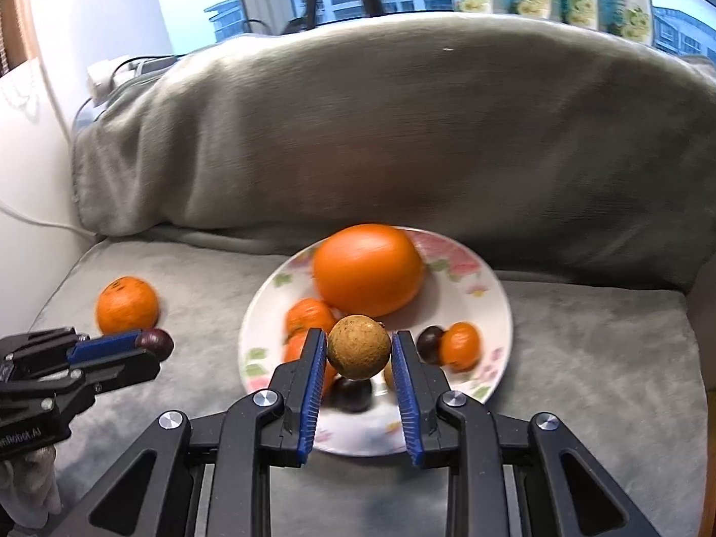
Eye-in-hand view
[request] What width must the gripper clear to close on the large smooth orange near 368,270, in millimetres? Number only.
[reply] 72
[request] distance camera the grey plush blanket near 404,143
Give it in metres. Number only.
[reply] 0.195
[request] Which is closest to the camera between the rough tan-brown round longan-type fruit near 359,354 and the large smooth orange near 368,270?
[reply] rough tan-brown round longan-type fruit
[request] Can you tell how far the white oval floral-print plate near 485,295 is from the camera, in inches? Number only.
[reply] 7.8
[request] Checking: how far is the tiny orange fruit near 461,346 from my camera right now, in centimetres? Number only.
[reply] 16.5
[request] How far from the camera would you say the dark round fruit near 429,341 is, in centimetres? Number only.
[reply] 18.5
